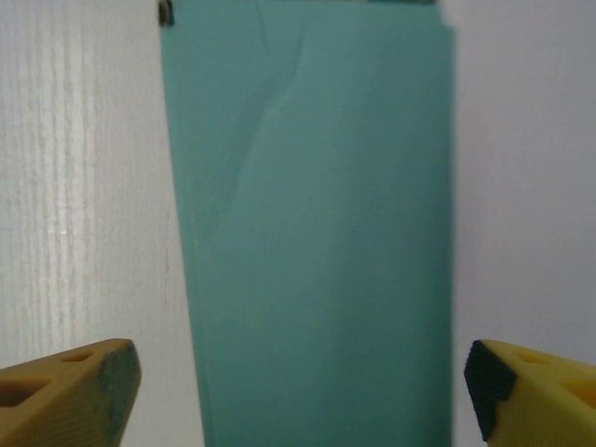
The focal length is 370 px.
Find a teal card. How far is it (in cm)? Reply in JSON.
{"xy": [309, 107], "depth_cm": 14.2}
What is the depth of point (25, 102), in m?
0.142
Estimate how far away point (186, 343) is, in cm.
16.1
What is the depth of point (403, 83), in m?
0.150
